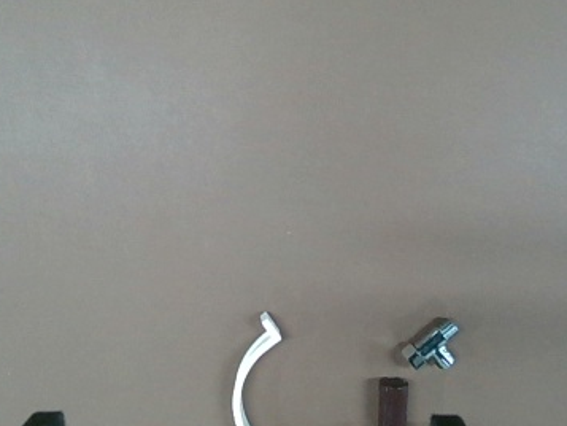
[INFO] camera-to-point (350,32) distance: 594 mm
[INFO] point (381,7) depth (from camera): 592 mm
[INFO] point (115,320) camera depth: 616 mm
